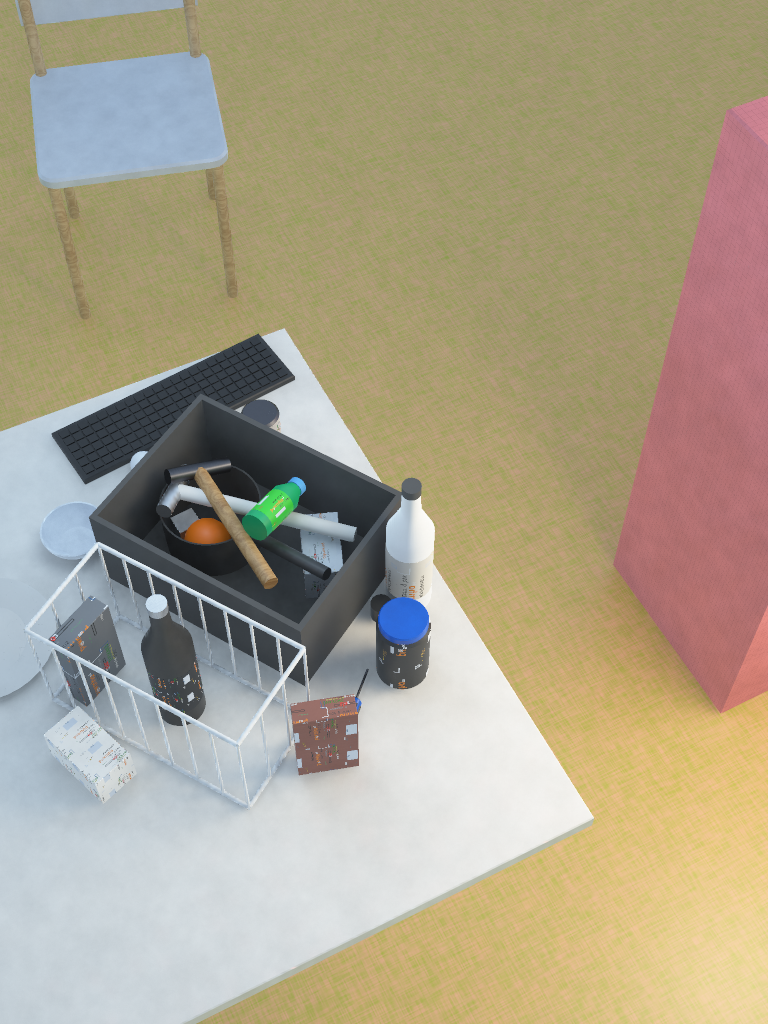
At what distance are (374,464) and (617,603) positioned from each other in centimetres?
65.9

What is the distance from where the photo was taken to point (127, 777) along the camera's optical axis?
2.082 metres

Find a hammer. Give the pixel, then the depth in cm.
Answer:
(246, 506), 224.2 cm

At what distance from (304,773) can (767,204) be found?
3.633ft

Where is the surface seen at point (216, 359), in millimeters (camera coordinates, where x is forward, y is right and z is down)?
(2569, -312, -284)

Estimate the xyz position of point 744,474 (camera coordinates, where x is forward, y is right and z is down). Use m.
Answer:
(2.421, 0.634, -0.066)

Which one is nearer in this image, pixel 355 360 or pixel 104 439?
pixel 104 439

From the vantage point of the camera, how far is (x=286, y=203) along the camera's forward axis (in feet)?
12.386

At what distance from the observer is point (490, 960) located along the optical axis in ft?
8.438

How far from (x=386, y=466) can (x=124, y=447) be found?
36.50 inches

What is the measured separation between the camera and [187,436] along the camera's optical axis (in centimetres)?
232.5

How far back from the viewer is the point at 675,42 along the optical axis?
4.197 m

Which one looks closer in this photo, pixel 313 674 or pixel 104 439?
pixel 313 674

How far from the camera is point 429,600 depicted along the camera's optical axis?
7.473 feet

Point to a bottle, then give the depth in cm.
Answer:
[273, 509], 217.6 cm

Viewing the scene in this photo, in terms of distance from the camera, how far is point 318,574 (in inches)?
85.36

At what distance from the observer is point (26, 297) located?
356.6cm

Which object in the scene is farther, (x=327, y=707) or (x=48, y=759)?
(x=48, y=759)

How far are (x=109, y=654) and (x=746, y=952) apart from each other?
4.379 feet
